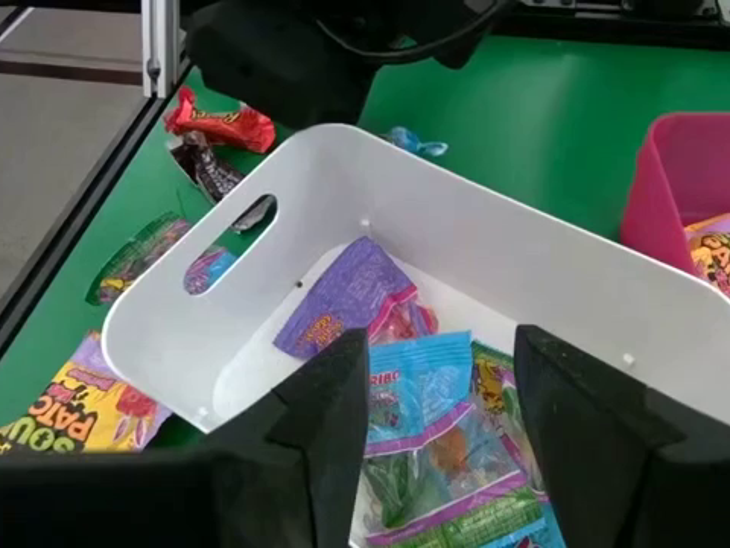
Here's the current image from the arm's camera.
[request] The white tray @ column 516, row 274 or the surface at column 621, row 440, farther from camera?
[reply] The white tray @ column 516, row 274 is more distant.
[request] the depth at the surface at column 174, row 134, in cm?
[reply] Roughly 33.0 centimetres from the viewpoint.
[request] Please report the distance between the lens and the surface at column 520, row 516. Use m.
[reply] Estimated at 0.178 metres.
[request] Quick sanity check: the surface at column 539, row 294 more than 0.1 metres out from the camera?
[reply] Yep
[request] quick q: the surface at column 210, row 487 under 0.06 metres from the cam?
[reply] Yep
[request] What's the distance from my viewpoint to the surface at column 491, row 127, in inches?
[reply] Roughly 12.9 inches from the viewpoint.
